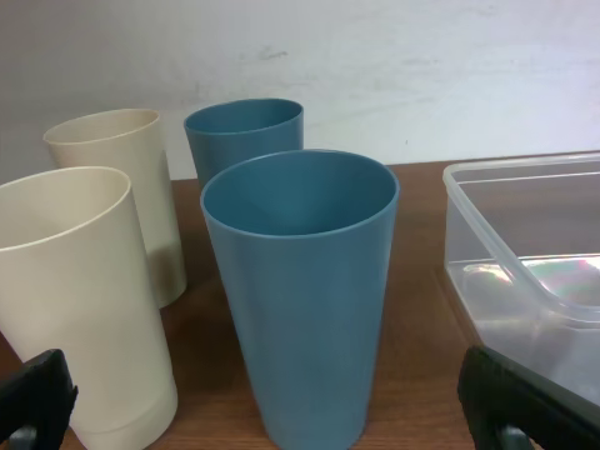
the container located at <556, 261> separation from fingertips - 389 millimetres.
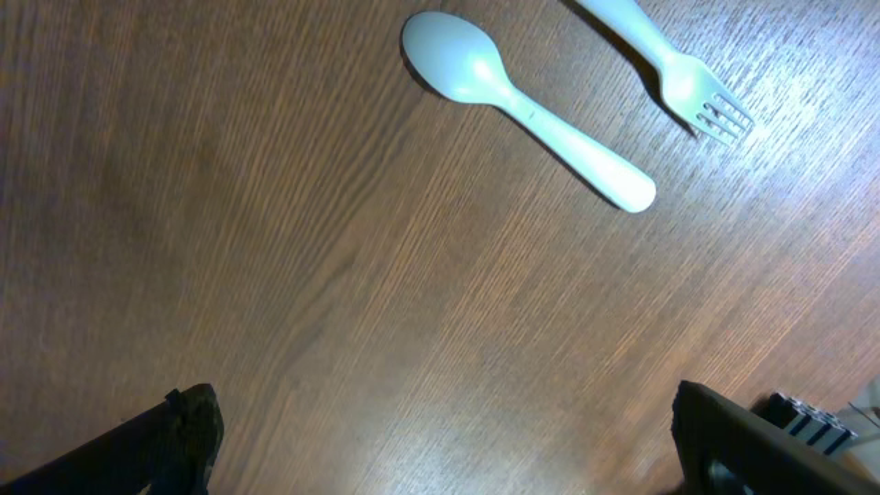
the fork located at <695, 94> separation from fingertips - 217 millimetres.
